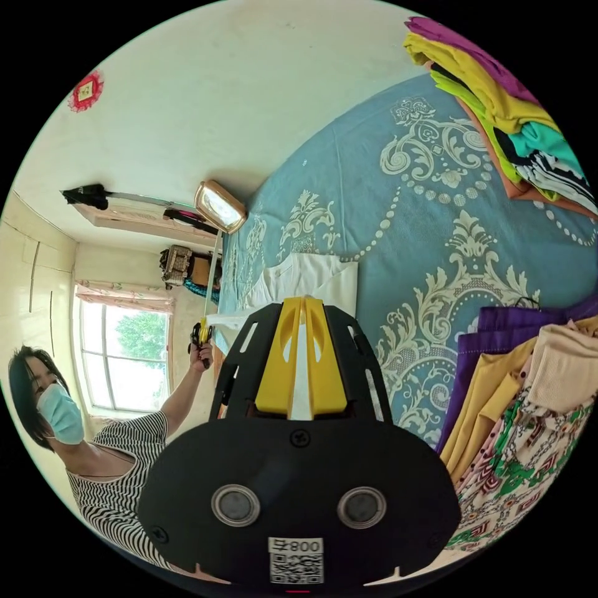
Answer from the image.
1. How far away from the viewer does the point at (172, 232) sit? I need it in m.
2.191 m
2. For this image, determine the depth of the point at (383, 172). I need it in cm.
34.3 cm
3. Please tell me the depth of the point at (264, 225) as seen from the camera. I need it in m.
0.907 m
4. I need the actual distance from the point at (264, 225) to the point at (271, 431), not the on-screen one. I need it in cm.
101.0 cm
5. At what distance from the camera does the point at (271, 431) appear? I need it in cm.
4.7 cm
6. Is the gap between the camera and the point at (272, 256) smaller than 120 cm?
yes
